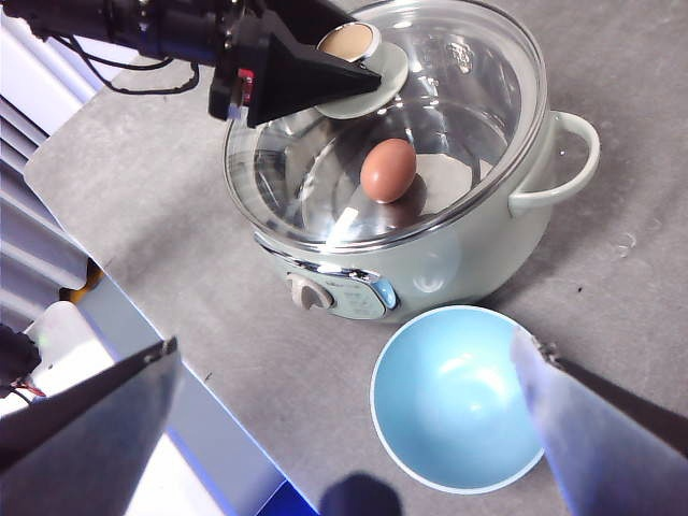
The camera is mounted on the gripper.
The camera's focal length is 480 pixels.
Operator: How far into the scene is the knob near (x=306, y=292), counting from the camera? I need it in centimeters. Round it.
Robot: 36
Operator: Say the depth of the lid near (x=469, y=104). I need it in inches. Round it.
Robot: 16
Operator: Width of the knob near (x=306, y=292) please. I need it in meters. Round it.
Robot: 0.03
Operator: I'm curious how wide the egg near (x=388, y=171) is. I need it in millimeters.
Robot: 46
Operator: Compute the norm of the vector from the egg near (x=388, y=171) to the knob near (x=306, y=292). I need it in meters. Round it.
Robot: 0.13
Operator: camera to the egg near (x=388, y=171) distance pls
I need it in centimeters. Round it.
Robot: 40
